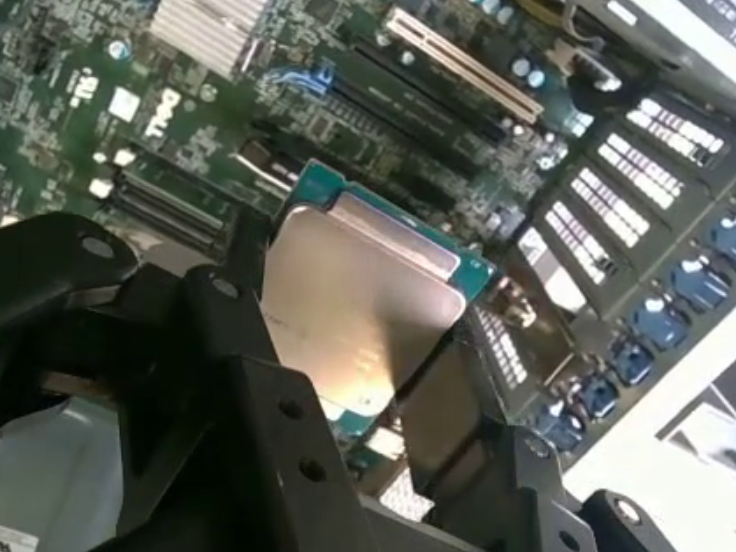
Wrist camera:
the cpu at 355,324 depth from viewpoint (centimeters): 15
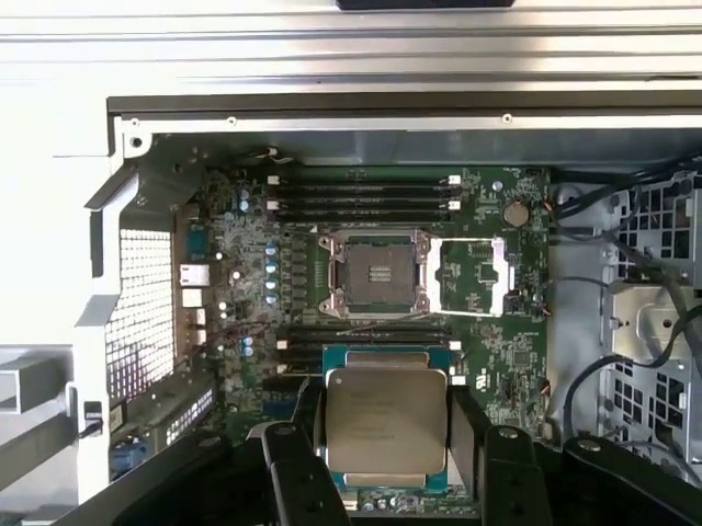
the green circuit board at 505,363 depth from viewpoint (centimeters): 37
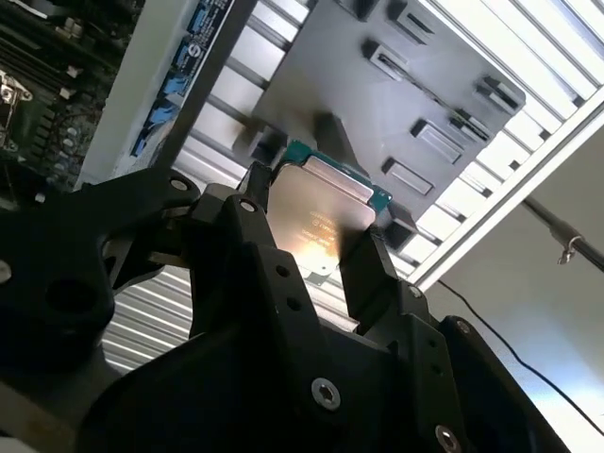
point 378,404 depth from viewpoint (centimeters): 7
